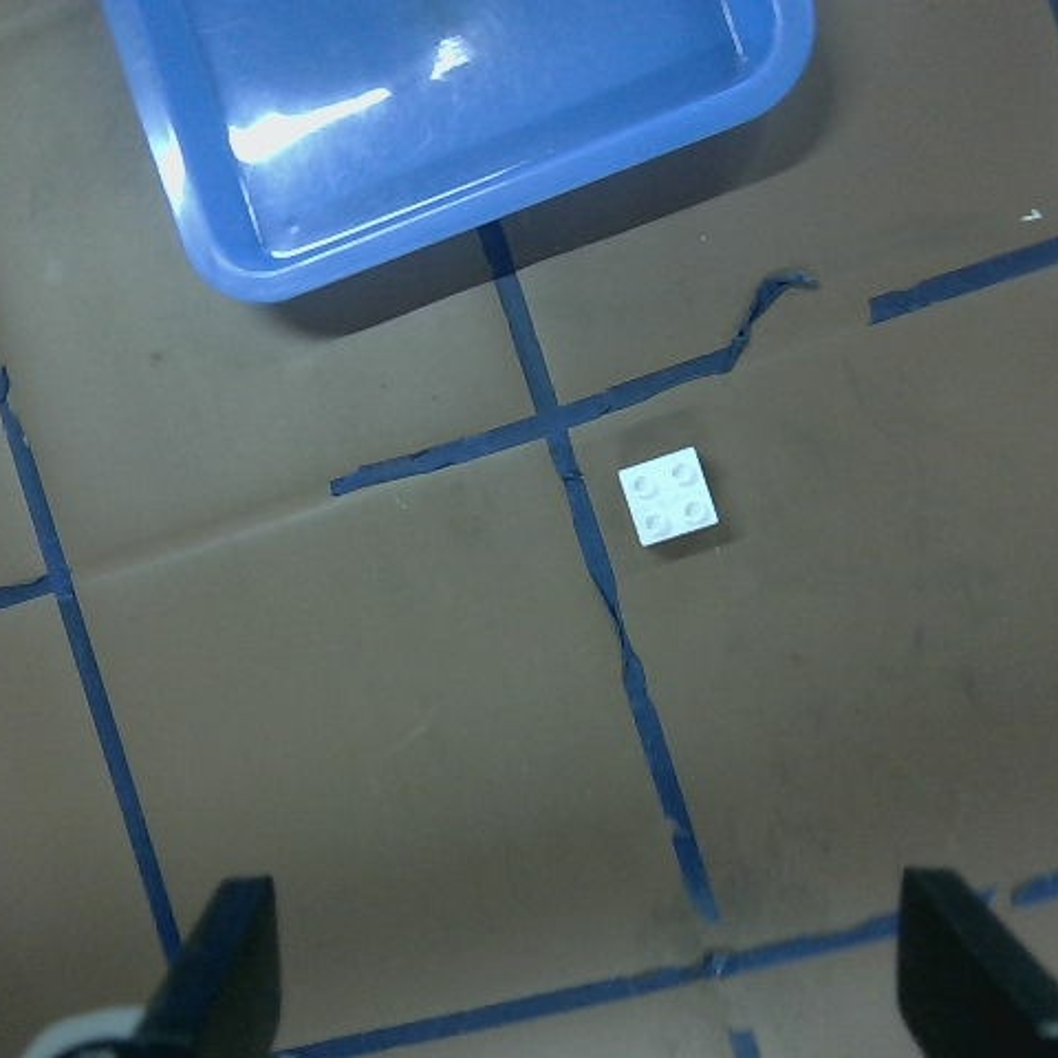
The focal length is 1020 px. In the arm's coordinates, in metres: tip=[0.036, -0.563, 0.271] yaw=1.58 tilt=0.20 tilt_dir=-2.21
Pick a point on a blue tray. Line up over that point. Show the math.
Blue tray: at (333, 137)
Going straight down, the gripper lands at: (644, 682)
Offset right in the image ≈ -0.128 m
Offset up in the image ≈ 0.238 m
Image right, in the arm's axes = (cos(yaw), sin(yaw)) = (cos(1.58), sin(1.58)) = (-0.009, 1.000)
Image up, in the arm's axes = (-sin(yaw), cos(yaw)) = (-1.000, -0.009)
Move = offset right * image right + offset up * image up = -0.128 * (-0.009, 1.000) + 0.238 * (-1.000, -0.009) = (-0.237, -0.130) m
Goal = tip + move = (0.036, -0.563) + (-0.237, -0.130) = (-0.201, -0.693) m
Distance to move = sqrt((-0.237)^2 + (-0.130)^2) = 0.270 m
Already lined up (within 0.02 m)? 0.270 >= 0.02, so no
